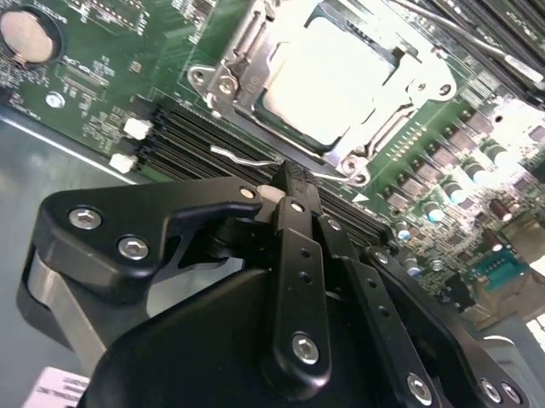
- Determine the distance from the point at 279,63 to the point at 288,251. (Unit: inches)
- 3.4 inches
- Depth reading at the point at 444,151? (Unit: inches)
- 6.2 inches
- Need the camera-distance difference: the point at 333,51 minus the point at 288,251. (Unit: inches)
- 1.8 inches
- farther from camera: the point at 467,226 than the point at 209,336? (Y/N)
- Y
